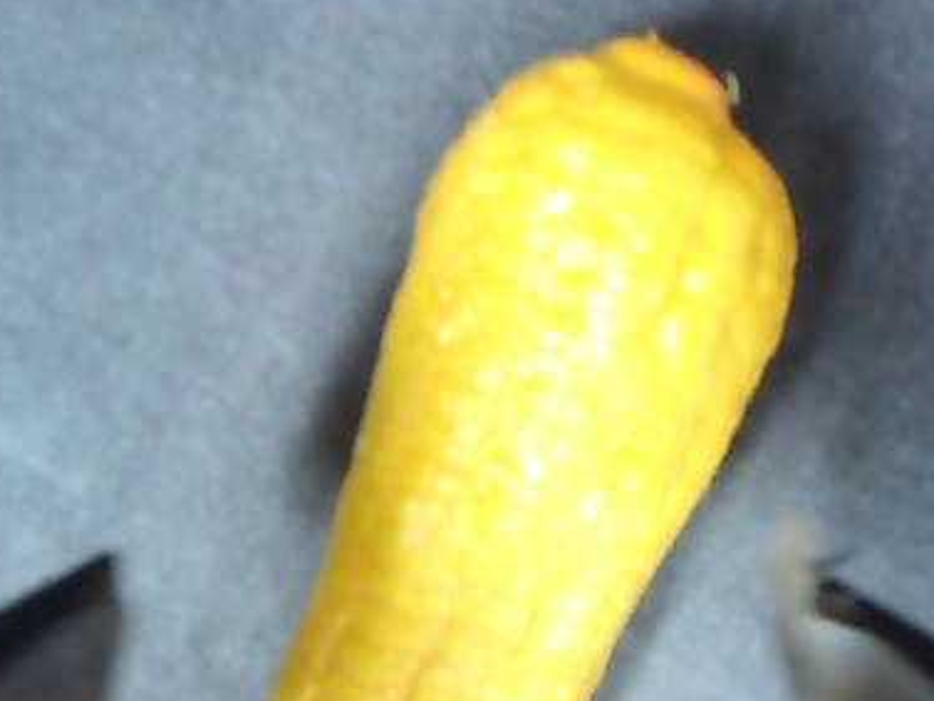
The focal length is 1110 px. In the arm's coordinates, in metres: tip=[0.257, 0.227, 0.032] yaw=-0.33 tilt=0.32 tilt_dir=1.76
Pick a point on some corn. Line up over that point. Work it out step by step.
Corn: at (514, 523)
Where the gripper would land: (457, 584)
Offset right in the image ≈ 0.008 m
Offset up in the image ≈ 0.012 m
Image right, in the arm's axes = (cos(yaw), sin(yaw)) = (cos(-0.33), sin(-0.33)) = (0.946, -0.324)
Image up, in the arm's axes = (-sin(yaw), cos(yaw)) = (0.324, 0.946)
Move = offset right × image right + offset up × image up = 0.008 × (0.946, -0.324) + 0.012 × (0.324, 0.946) = (0.011, 0.009) m
New position = tip + move = (0.257, 0.227) + (0.011, 0.009) = (0.268, 0.236) m
Distance to move = √(0.011² + 0.009²) = 0.014 m
Lined up already (within 0.02 m)? 0.014 < 0.02, so yes
